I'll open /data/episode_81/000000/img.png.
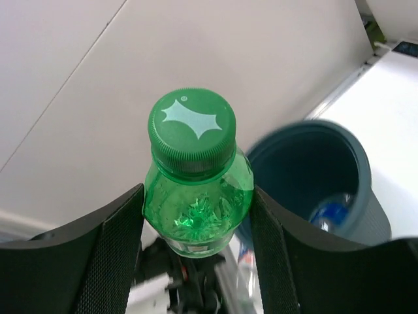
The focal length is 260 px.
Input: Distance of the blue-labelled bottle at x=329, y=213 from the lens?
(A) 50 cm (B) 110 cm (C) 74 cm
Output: A
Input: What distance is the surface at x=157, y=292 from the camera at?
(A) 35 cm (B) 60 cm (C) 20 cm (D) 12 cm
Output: B
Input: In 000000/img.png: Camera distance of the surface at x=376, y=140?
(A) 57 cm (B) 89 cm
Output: A
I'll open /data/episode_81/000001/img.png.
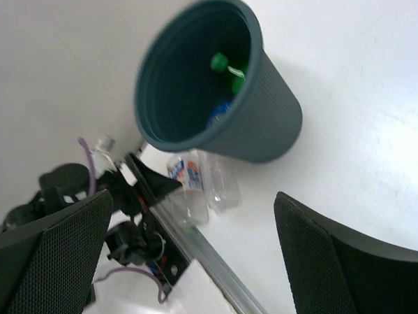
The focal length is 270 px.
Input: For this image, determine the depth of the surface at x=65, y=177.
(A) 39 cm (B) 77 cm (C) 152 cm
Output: A
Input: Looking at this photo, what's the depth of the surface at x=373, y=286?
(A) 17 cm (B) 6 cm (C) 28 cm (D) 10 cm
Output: B
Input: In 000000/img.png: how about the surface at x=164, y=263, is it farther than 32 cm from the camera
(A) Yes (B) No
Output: A
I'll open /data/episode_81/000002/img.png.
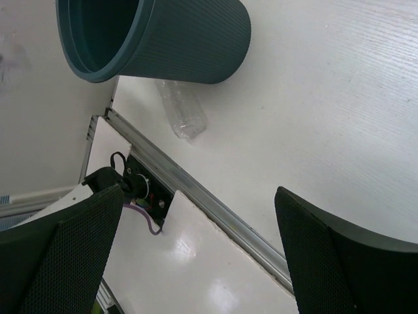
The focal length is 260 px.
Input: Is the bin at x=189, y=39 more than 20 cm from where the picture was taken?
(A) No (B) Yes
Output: B
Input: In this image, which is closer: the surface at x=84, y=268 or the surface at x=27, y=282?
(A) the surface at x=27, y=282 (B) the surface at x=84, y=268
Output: A
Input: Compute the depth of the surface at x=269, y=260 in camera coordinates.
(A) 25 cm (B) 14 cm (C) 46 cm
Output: C
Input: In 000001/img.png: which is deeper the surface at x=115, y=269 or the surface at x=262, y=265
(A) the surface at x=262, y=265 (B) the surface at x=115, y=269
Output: B
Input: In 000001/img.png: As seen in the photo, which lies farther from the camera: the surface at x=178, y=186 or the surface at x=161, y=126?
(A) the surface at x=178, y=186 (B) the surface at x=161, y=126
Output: A
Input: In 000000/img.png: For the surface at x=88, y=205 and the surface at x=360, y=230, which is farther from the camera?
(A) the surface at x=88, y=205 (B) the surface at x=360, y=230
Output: A
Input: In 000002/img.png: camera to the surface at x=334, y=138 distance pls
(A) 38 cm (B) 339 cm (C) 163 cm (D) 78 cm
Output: A
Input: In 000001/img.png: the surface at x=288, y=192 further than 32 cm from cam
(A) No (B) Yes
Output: B
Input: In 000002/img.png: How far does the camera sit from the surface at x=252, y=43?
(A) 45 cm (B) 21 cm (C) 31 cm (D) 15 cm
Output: A
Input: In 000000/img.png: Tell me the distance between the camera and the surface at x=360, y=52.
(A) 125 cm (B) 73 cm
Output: B
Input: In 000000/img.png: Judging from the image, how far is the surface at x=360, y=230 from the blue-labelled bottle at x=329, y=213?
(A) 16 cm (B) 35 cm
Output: A
